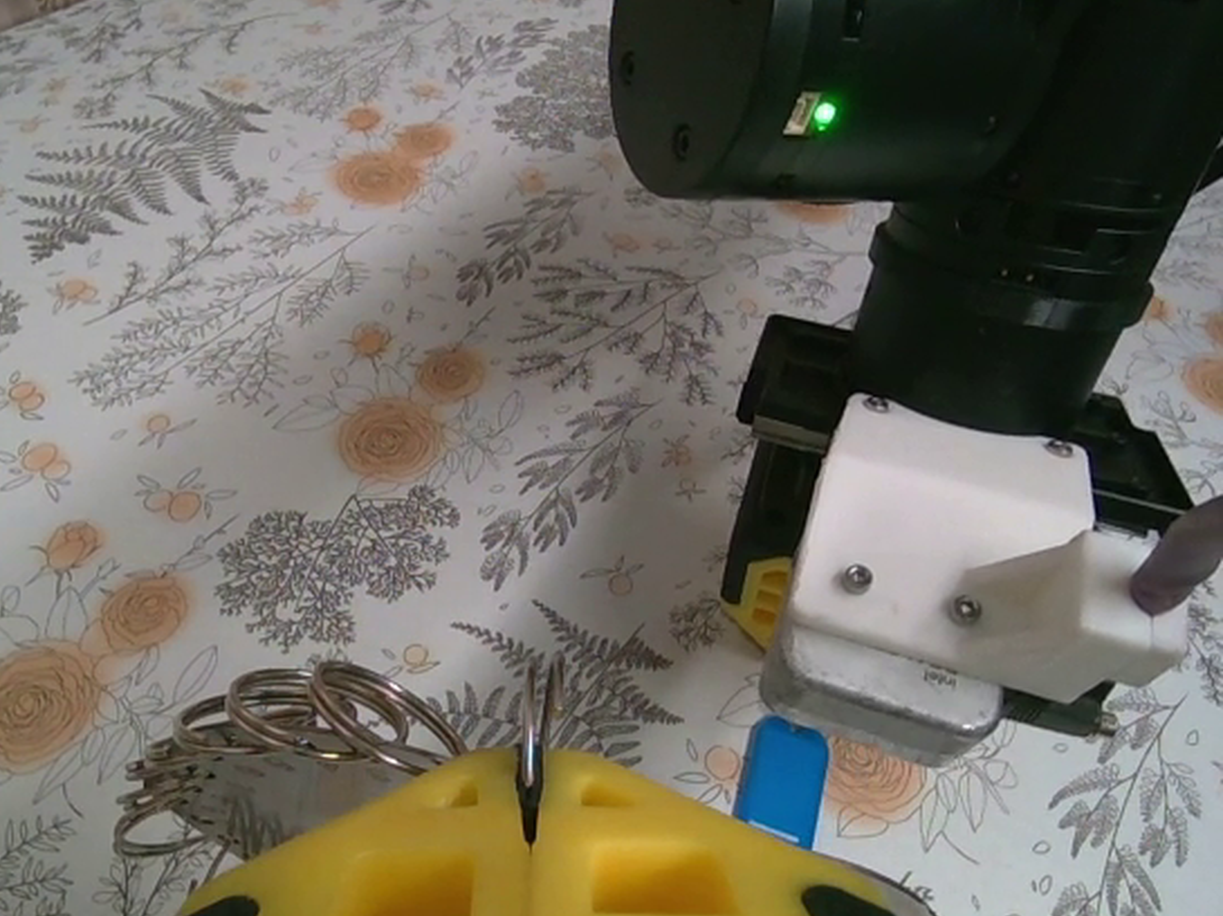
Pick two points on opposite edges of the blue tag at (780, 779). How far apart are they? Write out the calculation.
True span ≈ 2.3 cm
Edges: (744, 771), (823, 789)
Apparent span = √((823 − 744)² + (789 − 771)²) = 81 px
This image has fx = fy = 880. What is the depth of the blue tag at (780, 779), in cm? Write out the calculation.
Distance = focal length × true span / apparent span = 880 × 2.3 / 81 = 25.0 cm
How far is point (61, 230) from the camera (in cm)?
40.4
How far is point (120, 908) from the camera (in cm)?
23.0
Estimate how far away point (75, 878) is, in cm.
23.4
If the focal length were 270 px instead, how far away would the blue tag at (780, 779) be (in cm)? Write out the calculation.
Distance = focal length × true span / apparent span = 270 × 2.3 / 81 = 7.7 cm
